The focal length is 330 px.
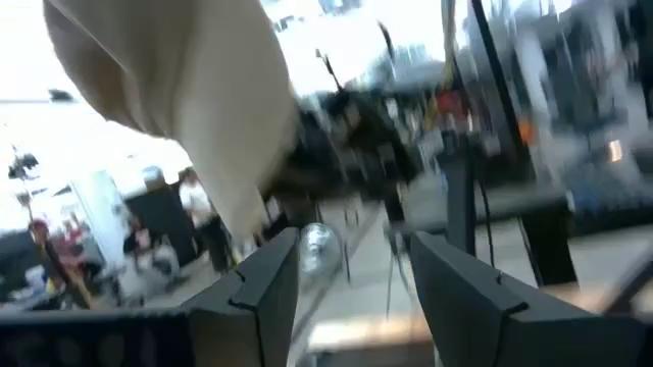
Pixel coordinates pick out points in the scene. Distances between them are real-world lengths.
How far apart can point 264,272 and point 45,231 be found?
3237mm

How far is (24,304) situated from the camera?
2.292 m

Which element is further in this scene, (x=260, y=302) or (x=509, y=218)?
(x=509, y=218)

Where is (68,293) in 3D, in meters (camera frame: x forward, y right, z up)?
(2.505, -1.999, -0.819)

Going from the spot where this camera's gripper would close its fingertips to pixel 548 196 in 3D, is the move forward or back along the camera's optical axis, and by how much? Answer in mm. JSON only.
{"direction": "forward", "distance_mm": 666}

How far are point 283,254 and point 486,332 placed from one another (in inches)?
1.91

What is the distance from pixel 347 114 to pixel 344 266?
3.291 m

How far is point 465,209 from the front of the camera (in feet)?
1.882

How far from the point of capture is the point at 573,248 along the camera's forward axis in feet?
2.511

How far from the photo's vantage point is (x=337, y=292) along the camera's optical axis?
2996mm

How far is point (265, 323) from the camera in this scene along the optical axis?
6.8cm

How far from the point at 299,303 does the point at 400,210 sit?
2.369 metres

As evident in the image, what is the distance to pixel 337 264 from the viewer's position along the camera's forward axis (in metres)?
3.474

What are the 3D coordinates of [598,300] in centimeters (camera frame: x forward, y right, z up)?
(58.1, 47.9, -20.3)

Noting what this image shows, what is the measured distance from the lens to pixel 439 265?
0.279 feet

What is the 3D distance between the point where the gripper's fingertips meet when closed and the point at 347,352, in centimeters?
68.0

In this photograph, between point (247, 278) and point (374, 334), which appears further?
point (374, 334)

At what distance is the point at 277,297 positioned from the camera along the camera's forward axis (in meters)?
0.074

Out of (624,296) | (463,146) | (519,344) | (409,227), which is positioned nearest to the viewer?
(519,344)

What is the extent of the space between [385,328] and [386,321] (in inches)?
1.06

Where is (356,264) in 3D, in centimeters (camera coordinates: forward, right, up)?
(340.9, 28.1, -80.6)

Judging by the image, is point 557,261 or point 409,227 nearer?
point 557,261

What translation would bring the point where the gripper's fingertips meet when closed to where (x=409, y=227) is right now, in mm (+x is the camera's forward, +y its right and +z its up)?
(849, 223, -101)

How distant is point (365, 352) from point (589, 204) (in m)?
0.604

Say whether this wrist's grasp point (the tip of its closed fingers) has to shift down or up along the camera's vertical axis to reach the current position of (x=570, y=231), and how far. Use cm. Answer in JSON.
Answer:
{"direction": "down", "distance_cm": 8.7}

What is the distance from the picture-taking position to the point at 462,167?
0.606 metres

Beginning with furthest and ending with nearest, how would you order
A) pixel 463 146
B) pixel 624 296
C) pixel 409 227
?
1. pixel 409 227
2. pixel 463 146
3. pixel 624 296
